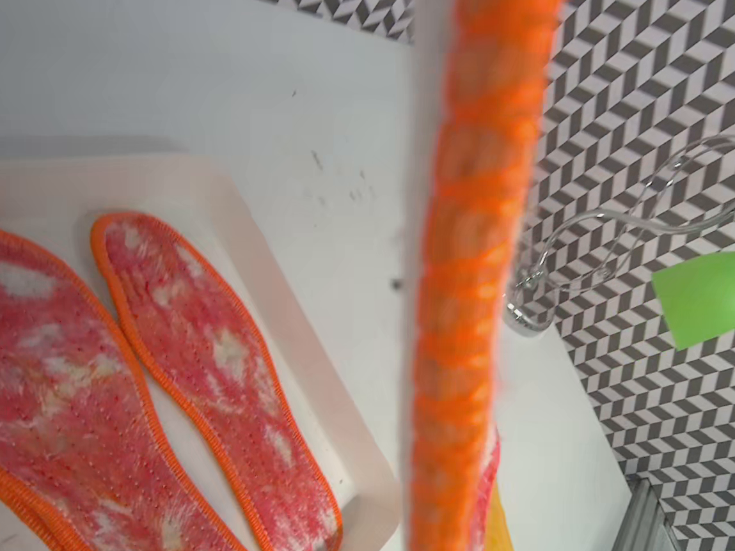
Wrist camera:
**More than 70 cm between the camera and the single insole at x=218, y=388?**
no

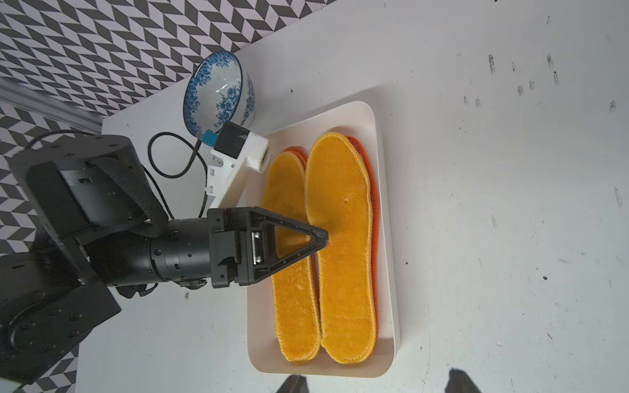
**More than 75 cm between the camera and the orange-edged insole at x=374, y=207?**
no

